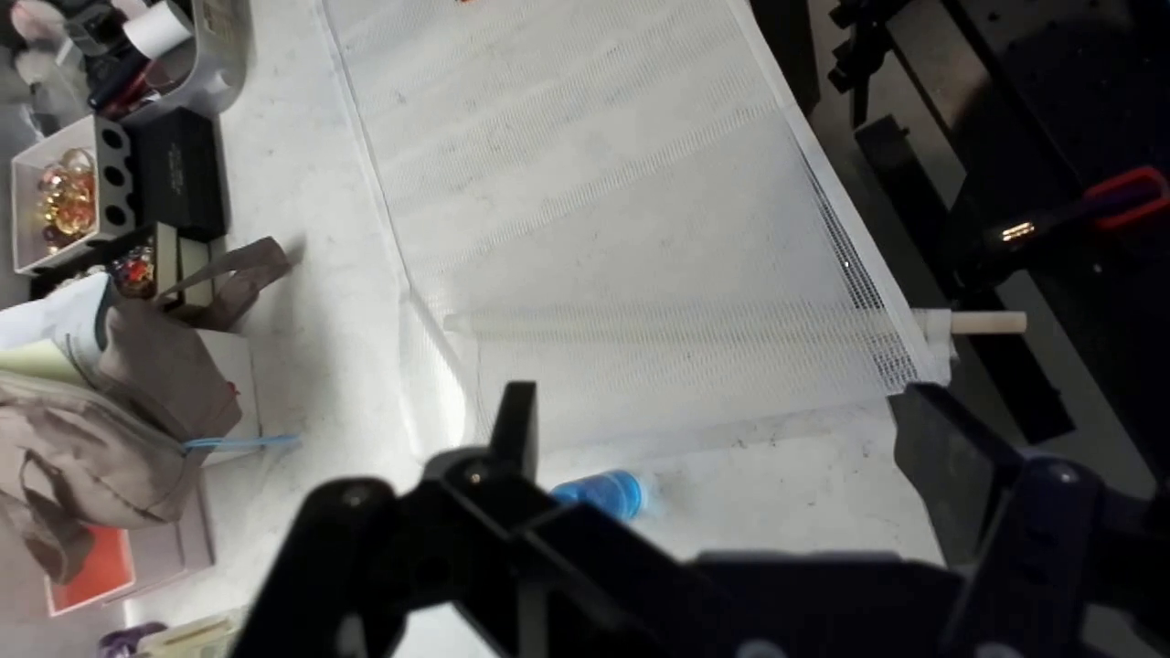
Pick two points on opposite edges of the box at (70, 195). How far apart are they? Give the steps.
Actual size ≈ 11.1 cm
Edge pixels: (65, 128), (76, 257)
Size in the image = √((76 - 65)² + (257 - 128)²) = 129 px
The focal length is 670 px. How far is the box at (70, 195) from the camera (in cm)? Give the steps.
Distance = focal length × actual size / size in the image = 670 × 11.1 / 129 = 57.7 cm
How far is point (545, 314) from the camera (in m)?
0.45
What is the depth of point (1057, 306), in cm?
42.5
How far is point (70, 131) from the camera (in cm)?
55.3
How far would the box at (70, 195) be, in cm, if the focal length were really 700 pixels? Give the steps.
Distance = focal length × actual size / size in the image = 700 × 11.1 / 129 = 60.2 cm
